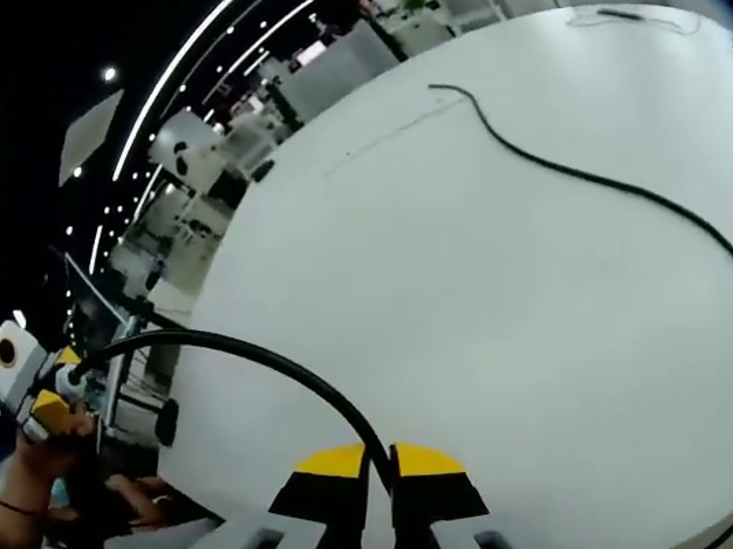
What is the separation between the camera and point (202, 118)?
4716mm

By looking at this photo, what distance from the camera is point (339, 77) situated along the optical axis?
3.002ft

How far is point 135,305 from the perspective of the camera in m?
0.610

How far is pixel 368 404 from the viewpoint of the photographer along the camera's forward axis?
0.686 feet

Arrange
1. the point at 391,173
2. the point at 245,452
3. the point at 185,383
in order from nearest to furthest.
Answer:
the point at 245,452, the point at 391,173, the point at 185,383

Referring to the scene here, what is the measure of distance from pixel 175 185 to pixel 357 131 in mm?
5670

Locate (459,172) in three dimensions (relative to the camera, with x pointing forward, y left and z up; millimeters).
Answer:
(296, -101, 114)

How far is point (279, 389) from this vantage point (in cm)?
28.3

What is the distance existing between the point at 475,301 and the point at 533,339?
0.054m

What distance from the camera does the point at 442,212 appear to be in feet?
0.913

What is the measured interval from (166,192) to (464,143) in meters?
6.051

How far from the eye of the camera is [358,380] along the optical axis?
22.8cm

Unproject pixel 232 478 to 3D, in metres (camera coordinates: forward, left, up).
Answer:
(0.249, 0.158, -0.231)

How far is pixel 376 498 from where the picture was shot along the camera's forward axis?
157 millimetres

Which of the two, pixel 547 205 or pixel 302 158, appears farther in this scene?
pixel 302 158

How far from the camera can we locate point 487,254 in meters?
0.218

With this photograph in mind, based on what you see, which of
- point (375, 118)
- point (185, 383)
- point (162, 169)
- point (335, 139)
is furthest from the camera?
point (162, 169)

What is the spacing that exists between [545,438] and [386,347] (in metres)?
0.142

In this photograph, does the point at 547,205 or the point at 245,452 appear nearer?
the point at 547,205

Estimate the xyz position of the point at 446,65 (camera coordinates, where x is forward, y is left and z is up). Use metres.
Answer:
(0.549, -0.189, 0.512)

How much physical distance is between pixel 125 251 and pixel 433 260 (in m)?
6.410

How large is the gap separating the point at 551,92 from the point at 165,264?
21.097 ft

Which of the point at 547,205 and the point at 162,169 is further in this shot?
the point at 162,169
